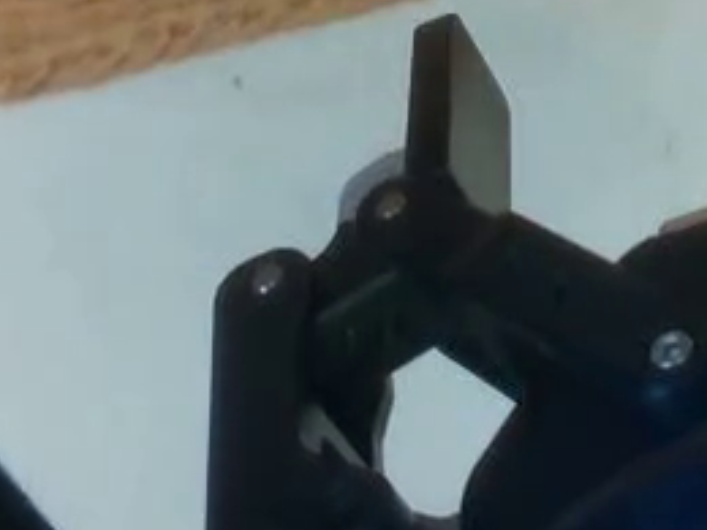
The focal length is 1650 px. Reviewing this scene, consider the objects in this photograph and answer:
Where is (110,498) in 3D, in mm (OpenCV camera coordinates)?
(-98, 95, 701)

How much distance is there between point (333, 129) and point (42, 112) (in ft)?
0.314

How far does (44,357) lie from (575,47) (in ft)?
0.828

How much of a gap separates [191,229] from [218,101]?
0.061 metres

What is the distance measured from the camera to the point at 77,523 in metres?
0.716

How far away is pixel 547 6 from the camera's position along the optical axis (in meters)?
0.492

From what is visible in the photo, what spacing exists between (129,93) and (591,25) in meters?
0.153

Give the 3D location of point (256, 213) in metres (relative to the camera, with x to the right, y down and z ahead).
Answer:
(-0.033, -0.018, 0.573)

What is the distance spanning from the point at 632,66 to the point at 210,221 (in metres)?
0.161

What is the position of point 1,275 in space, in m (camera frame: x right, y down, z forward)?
(-0.125, 0.003, 0.615)

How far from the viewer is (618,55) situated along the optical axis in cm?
50.1

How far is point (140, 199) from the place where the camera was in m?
0.578

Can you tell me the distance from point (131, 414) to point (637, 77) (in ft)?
0.849

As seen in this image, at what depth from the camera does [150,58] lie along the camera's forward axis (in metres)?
0.451

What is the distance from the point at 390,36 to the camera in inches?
20.07

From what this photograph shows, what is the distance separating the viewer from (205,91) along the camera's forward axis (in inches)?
21.19

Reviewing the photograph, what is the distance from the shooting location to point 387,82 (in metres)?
0.523

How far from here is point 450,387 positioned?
2.038ft
